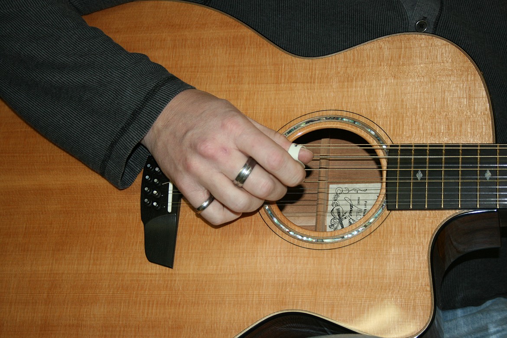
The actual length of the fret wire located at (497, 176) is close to 56 mm.
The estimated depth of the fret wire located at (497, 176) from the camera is 519 mm.
